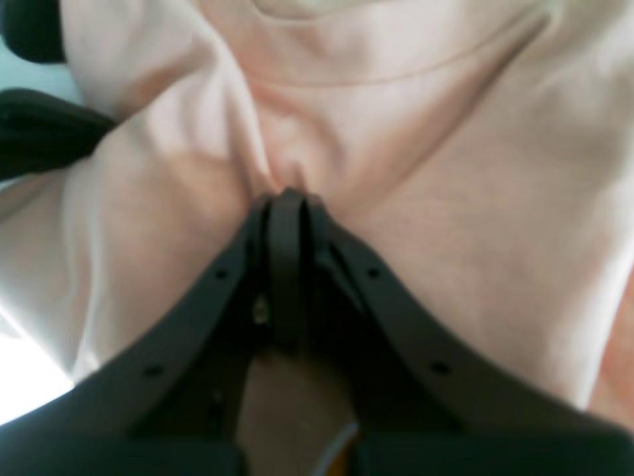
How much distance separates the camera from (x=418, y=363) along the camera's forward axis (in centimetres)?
6.1

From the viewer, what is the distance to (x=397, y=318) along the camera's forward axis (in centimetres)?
7.1

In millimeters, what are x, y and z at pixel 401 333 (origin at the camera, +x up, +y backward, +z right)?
(-18, -68, 16)

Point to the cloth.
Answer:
[438,234]

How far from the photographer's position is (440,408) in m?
0.05

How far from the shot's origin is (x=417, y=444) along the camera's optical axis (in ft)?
0.13

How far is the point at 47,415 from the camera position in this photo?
0.05m

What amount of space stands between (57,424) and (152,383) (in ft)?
0.04

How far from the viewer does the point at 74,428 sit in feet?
0.15

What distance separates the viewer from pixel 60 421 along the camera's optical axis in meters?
0.05

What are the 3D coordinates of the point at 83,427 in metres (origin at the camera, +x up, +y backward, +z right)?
(-0.025, -0.047, -0.031)

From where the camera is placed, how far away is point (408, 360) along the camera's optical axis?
0.201 feet
